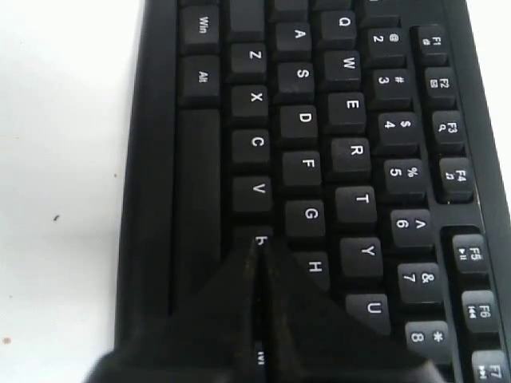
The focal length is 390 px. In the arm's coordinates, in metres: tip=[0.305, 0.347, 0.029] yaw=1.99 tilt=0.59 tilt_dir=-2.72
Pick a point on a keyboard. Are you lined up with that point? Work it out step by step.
Keyboard: pixel (323, 125)
Going straight down, the gripper lands at: (258, 283)
Gap right in the picture ≈ 0.025 m
Gap up in the picture ≈ 0.060 m
Picture right, in the arm's axes = (cos(yaw), sin(yaw)) = (cos(1.99), sin(1.99)) = (-0.407, 0.913)
Picture up, in the arm's axes = (-sin(yaw), cos(yaw)) = (-0.913, -0.407)
Move = gap right × picture right + gap up × picture up = 0.025 × (-0.407, 0.913) + 0.060 × (-0.913, -0.407) = (-0.065, -0.002) m
Goal = tip + move = (0.305, 0.347) + (-0.065, -0.002) = (0.240, 0.345) m
Length of the move = √((-0.065)² + (-0.002)²) = 0.065 m
Lined up (within 0.02 m)? 0.065 ≥ 0.02, so no
